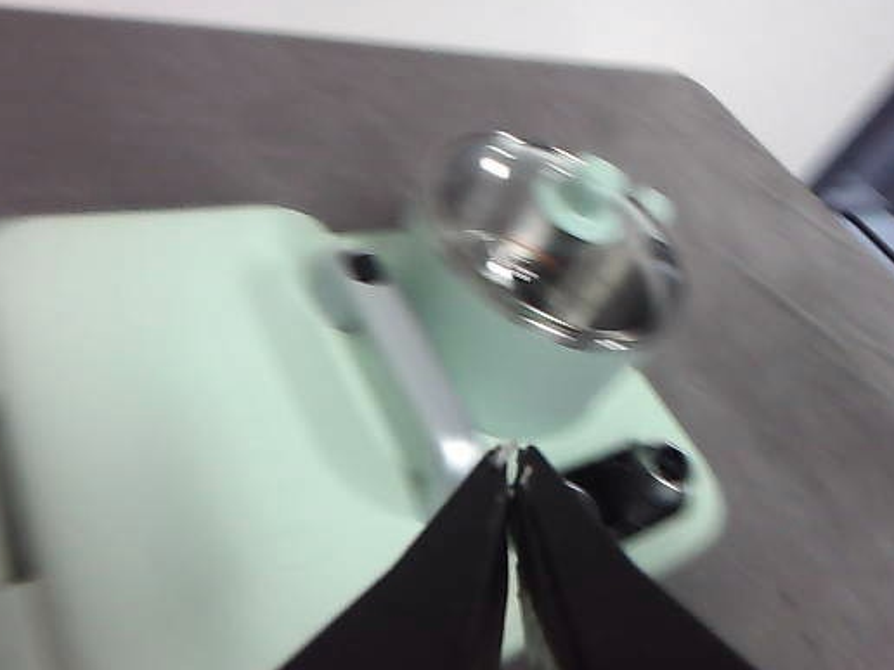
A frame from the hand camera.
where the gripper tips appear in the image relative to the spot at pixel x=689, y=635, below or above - above
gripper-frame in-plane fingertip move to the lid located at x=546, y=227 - right: 1.9 centimeters / down: 5.6 centimeters
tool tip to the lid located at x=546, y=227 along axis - 32.7 centimeters
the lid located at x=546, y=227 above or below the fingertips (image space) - above
